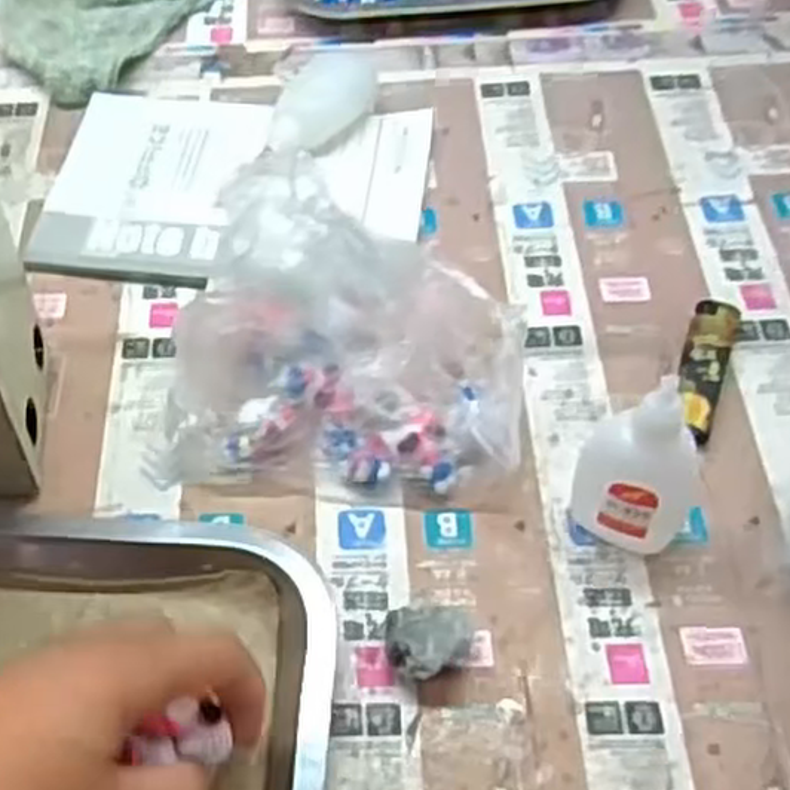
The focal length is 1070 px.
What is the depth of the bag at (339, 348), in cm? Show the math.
Opposite edges: (174, 341), (521, 341)
Physical span ~ 14.9 cm
Span in the image = 521 - 174 = 347 px
Distance = focal length * physical span / span in the image = 1070 * 14.9 / 347 = 45.9 cm
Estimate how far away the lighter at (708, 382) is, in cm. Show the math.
Opposite edges: (733, 304), (693, 441)
Physical span ~ 6.5 cm
Span in the image = sqrt((733 - 693)**2 + (441 - 304)**2) = 143 px
Distance = focal length * physical span / span in the image = 1070 * 6.5 / 143 = 48.6 cm
